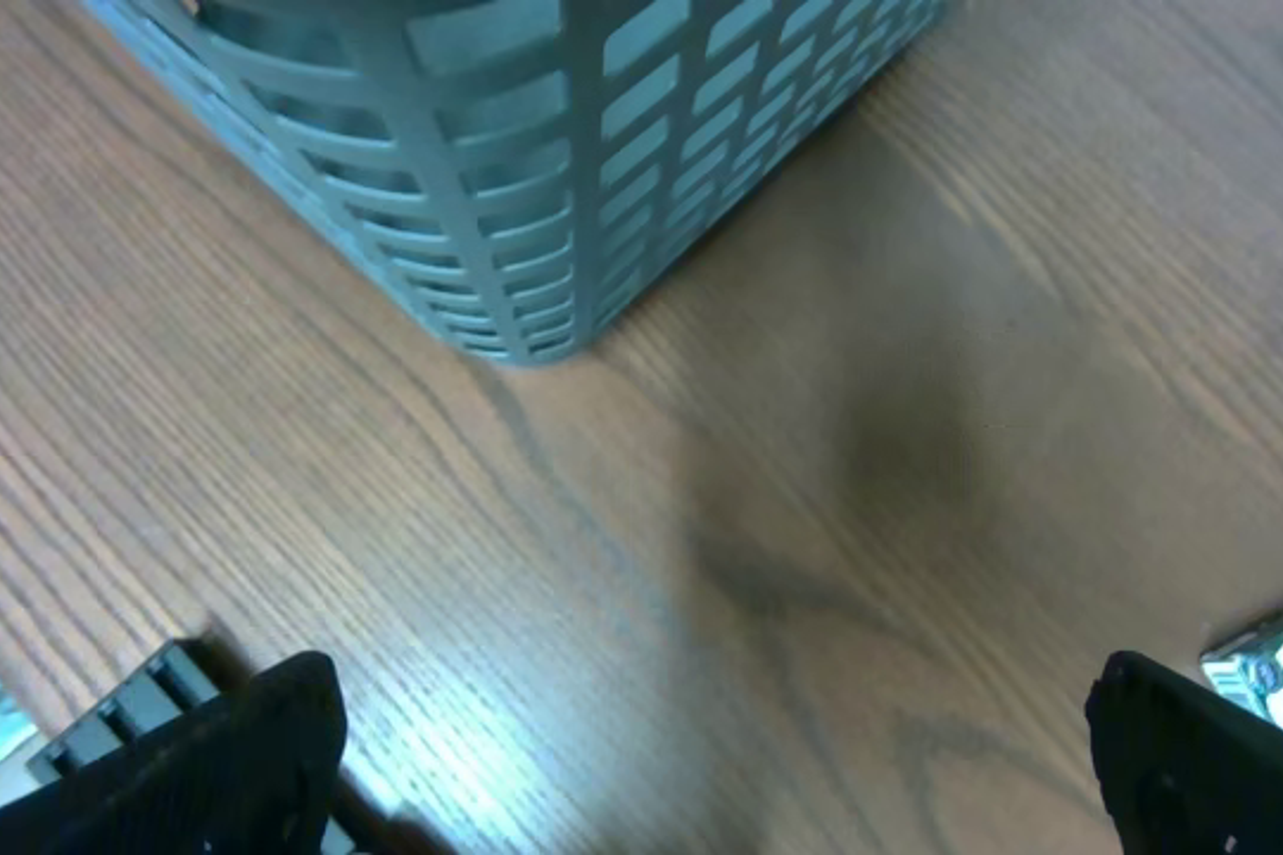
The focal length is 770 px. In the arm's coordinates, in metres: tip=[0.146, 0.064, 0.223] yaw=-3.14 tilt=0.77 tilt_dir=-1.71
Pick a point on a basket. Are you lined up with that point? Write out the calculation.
Basket: pixel (507, 143)
Where the gripper would land, going straight down: (631, 681)
Error right in the picture ≈ -0.039 m
Error up in the picture ≈ 0.114 m
Picture right, in the arm's axes = (cos(yaw), sin(yaw)) = (cos(-3.14), sin(-3.14)) = (-1.000, -0.002)
Picture up, in the arm's axes = (-sin(yaw), cos(yaw)) = (0.002, -1.000)
Move = error right × picture right + error up × picture up = -0.039 × (-1.000, -0.002) + 0.114 × (0.002, -1.000) = (0.039, -0.114) m
New position = tip + move = (0.146, 0.064) + (0.039, -0.114) = (0.185, -0.050) m
Length of the move = √(0.039² + (-0.114)²) = 0.120 m
Lined up (within 0.02 m)? 0.120 ≥ 0.02, so no
